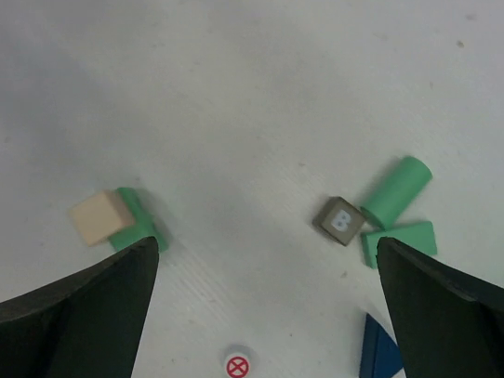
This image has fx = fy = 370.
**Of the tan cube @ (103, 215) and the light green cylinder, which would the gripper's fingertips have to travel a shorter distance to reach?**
the tan cube

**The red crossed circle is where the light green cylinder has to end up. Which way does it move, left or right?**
left

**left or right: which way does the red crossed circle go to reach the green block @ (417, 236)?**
right

